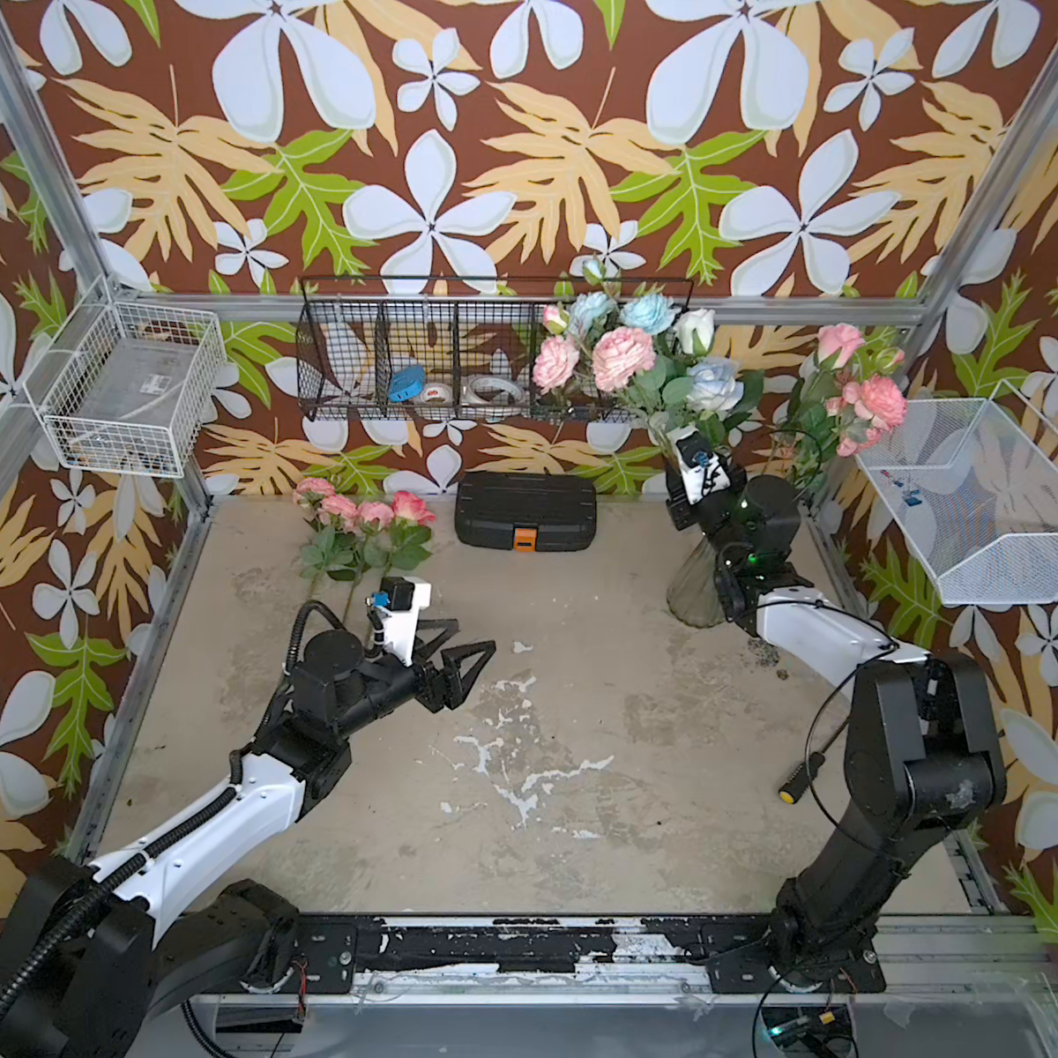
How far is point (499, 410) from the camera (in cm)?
91.1
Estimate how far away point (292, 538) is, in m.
1.160
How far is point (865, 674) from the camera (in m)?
0.507
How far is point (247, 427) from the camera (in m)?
1.146
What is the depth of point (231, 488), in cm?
125.9
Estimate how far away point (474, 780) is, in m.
0.895
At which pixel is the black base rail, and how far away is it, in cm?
(320, 955), 75.4 cm
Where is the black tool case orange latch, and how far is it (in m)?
(525, 512), 1.150 m
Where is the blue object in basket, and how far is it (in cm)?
(407, 382), 97.7 cm
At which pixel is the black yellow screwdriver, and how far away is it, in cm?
(789, 791), 85.9 cm
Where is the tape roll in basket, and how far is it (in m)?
(490, 387), 1.001 m
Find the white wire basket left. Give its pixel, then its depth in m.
(127, 390), 0.865 m
